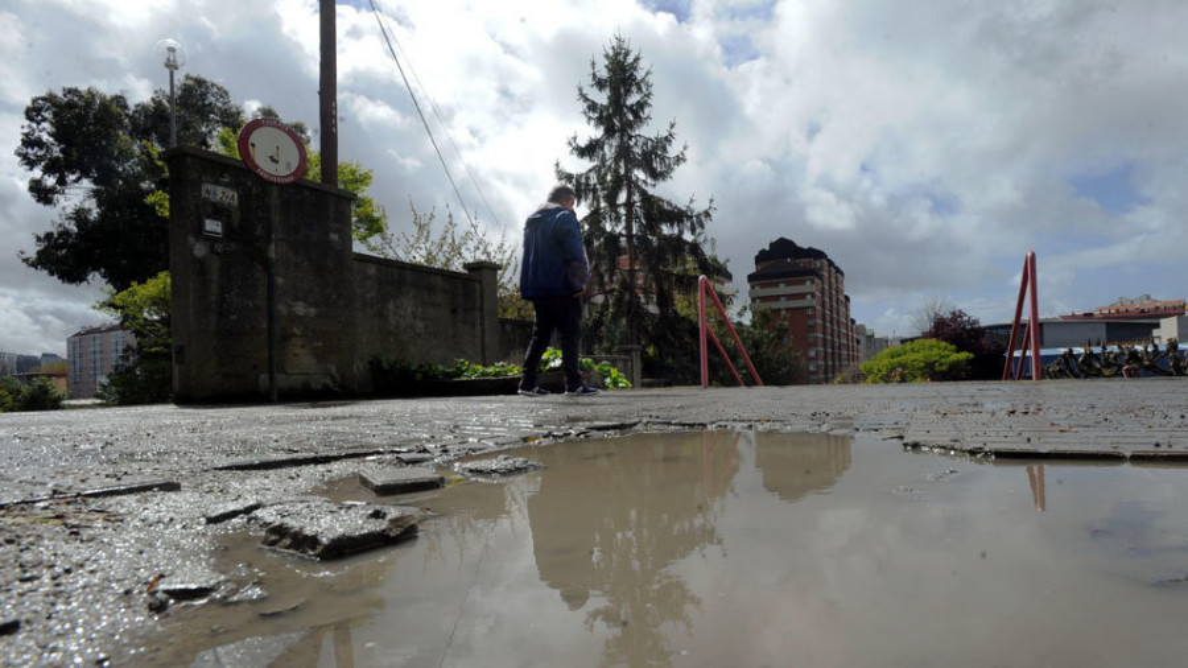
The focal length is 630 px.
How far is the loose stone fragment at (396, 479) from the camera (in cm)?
187.8
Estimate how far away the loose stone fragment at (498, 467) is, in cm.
216.8
